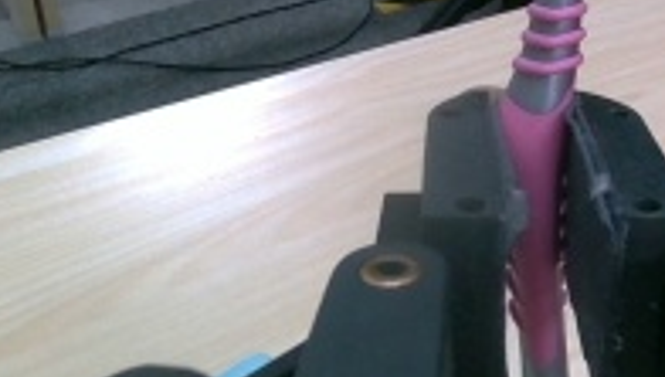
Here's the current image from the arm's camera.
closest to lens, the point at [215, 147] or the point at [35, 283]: The point at [35, 283]
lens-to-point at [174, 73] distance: 1.56m
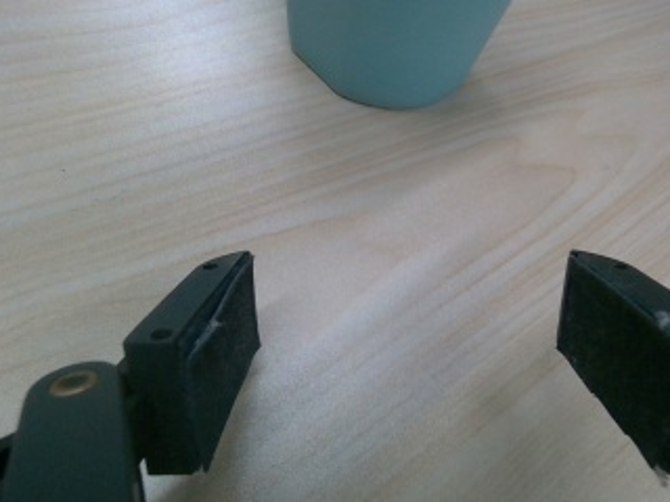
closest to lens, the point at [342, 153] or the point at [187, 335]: The point at [187, 335]
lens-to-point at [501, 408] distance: 0.11m
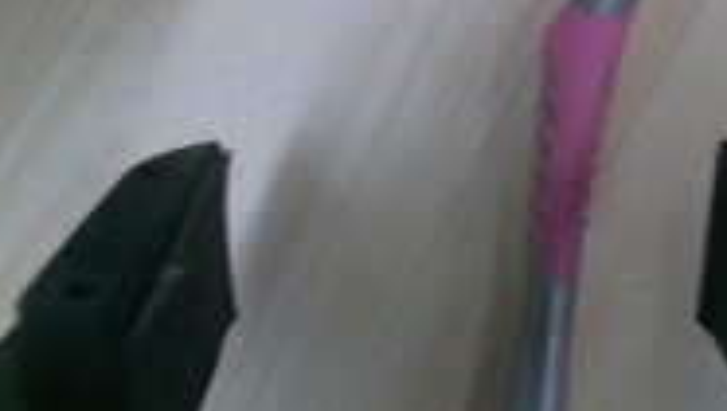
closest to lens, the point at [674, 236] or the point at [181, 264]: The point at [181, 264]
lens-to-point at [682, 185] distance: 0.13m
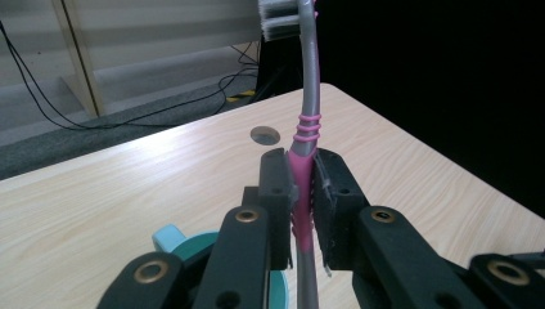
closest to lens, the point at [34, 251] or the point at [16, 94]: The point at [34, 251]
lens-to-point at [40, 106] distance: 1.38m
